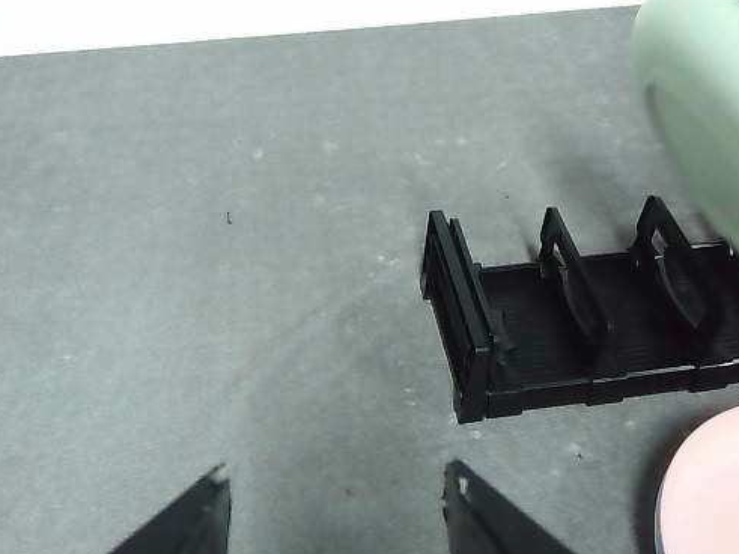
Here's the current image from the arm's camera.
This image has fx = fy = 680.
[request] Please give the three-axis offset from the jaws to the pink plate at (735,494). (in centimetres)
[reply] right by 22.8, down by 16.2, forward by 23.3
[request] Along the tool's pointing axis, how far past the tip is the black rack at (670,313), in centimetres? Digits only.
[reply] 33.5
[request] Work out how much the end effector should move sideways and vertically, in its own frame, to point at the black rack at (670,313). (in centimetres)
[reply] right by 22.4, down by 8.8
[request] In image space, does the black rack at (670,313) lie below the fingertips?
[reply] no
